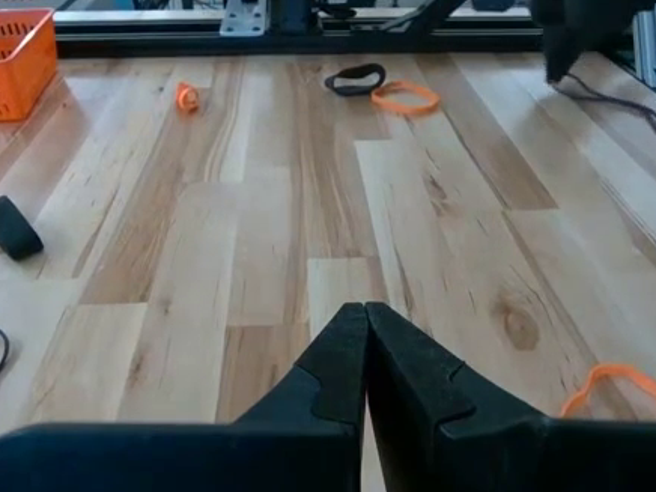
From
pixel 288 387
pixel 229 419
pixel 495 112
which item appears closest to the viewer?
pixel 288 387

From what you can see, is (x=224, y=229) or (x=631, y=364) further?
(x=224, y=229)

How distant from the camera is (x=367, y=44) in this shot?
1.805ft

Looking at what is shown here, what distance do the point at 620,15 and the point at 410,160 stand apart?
0.19 m

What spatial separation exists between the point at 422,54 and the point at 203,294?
0.41 meters

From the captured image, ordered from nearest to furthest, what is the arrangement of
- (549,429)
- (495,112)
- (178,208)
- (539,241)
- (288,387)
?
(549,429)
(288,387)
(539,241)
(178,208)
(495,112)

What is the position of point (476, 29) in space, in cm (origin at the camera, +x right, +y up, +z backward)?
(17.3, 25.3, -56.5)

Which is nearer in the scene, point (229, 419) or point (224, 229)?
point (229, 419)

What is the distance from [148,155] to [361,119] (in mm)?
184

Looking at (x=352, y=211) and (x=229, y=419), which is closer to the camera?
(x=229, y=419)

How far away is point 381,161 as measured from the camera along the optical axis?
14.91 inches

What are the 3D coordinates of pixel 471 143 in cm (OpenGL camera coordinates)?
(11.8, 8.4, -40.1)

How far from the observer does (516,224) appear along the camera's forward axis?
32.1cm

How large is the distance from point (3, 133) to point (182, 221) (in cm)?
21.5

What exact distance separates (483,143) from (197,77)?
0.29 metres

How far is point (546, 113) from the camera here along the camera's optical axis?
44.6 cm

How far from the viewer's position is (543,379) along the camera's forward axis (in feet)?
0.76

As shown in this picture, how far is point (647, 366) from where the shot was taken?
0.24 metres

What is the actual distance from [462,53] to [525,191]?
0.28 m

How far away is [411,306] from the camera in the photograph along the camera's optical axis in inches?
10.47

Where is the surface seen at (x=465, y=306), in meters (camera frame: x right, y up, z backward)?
(0.075, -0.033, -0.267)

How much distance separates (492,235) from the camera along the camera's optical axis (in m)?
0.31

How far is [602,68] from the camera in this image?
0.53 metres
